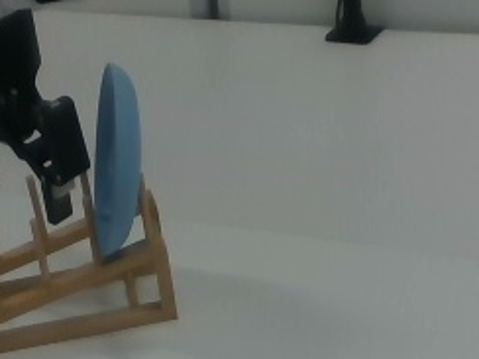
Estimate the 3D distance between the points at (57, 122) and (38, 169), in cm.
4.8
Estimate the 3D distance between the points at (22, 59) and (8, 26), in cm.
2.8
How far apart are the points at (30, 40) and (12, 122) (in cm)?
6.2
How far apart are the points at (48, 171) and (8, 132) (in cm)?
4.0
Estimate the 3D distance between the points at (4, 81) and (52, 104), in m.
0.037
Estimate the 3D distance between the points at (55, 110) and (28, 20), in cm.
6.7
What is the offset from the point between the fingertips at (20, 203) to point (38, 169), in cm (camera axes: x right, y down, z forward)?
2.1, -2.1, -6.2
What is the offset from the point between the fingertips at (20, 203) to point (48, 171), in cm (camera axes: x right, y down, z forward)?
2.9, -1.9, -6.5
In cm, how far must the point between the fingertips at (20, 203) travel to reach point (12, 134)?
8.4
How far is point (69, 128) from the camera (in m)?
0.860
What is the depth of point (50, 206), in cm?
89.9
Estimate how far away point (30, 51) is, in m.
0.854
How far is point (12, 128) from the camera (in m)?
0.875
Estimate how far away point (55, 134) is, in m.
0.850
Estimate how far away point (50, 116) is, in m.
0.843
